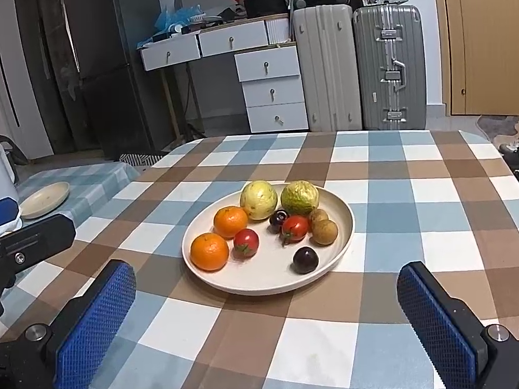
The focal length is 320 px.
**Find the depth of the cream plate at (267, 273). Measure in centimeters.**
33.0 cm

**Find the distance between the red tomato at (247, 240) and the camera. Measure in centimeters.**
34.7 cm

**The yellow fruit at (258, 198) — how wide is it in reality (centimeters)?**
4.7 cm

